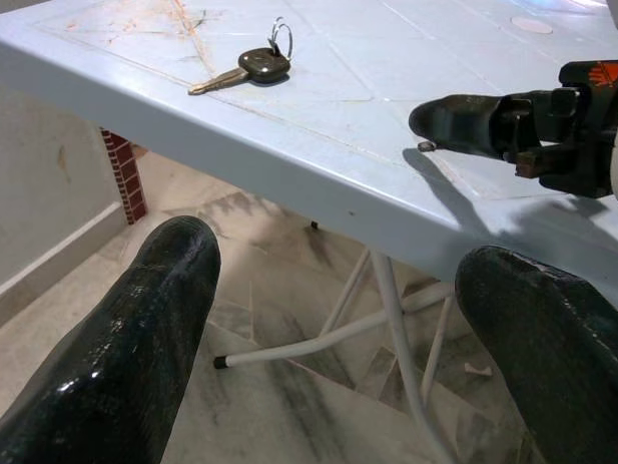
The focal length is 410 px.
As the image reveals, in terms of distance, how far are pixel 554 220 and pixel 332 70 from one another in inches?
7.66

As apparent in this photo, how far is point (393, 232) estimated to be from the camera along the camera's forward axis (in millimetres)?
221

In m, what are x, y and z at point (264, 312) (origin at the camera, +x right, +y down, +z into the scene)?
(-0.110, 0.196, 0.997)

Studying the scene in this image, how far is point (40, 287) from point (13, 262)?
9.5 cm

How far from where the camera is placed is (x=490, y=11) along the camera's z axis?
0.489 metres

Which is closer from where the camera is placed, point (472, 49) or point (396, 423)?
point (472, 49)

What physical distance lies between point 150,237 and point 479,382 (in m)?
0.996

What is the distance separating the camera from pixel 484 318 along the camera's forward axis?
9.2 cm

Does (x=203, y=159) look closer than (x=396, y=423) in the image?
Yes

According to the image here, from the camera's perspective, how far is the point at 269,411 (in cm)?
85.6

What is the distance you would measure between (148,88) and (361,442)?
0.802m

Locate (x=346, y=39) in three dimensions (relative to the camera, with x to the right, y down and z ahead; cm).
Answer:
(3.3, -17.4, 36.6)

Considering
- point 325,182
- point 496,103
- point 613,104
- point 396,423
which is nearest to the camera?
point 613,104

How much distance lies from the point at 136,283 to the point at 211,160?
19.9 centimetres

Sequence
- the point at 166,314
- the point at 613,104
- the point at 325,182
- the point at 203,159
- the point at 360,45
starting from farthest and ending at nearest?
1. the point at 360,45
2. the point at 203,159
3. the point at 325,182
4. the point at 613,104
5. the point at 166,314

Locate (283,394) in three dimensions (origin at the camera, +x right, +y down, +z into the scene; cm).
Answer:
(-5.6, 35.2, 88.0)

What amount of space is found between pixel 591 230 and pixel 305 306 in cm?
84.4

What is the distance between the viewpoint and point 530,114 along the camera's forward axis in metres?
0.179

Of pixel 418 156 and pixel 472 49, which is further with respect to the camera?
pixel 472 49

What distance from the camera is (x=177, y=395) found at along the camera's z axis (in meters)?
0.076

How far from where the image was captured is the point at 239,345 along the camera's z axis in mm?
939

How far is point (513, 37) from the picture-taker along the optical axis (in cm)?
43.3

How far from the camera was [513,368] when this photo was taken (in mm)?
80
